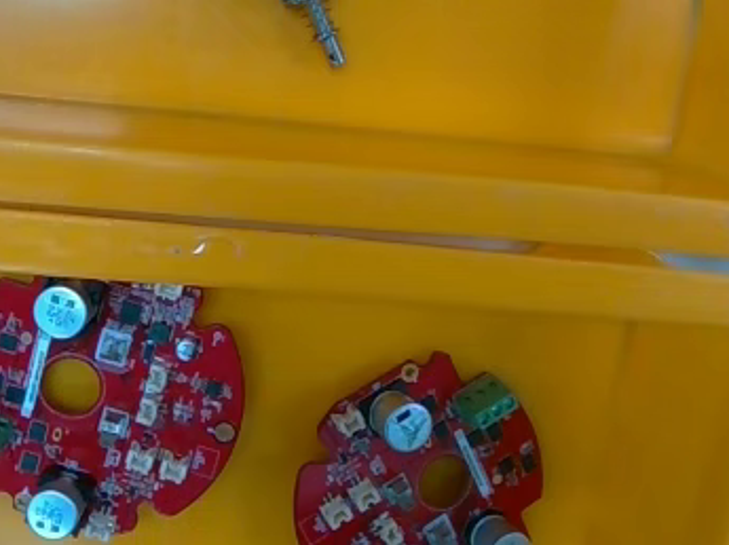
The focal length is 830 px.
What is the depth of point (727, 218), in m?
0.213
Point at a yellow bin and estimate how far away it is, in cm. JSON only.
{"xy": [670, 446], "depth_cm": 26.3}
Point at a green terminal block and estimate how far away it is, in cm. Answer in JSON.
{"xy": [484, 400], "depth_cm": 27.6}
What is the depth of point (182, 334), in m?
0.256
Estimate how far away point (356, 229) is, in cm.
20.3
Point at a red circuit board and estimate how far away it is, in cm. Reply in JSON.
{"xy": [341, 518], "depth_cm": 26.9}
